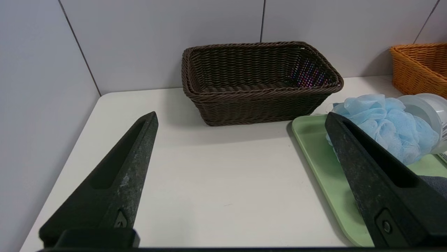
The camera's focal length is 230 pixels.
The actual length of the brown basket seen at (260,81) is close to 292 millimeters.
